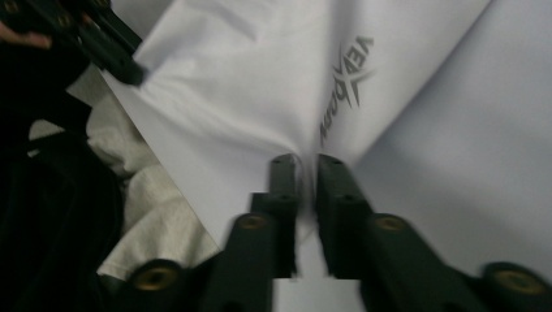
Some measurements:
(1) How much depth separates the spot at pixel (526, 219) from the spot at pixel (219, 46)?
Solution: 5.6 centimetres
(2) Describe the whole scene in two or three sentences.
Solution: Black gripper jaws in the foreground are at a piece of white fabric with a grey printed logo, over a pale surface. Another black gripper is at the fabric near the upper left. Crumpled cream and black fabric lies along the left side.
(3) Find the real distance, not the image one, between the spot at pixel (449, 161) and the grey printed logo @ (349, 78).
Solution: 6.0 centimetres
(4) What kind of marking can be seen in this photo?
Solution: There is grey printed lettering.
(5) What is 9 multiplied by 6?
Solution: 9 multiplied by 6 is 54.
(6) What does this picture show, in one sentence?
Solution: It shows black grippers handling a white piece of fabric over a pale surface.
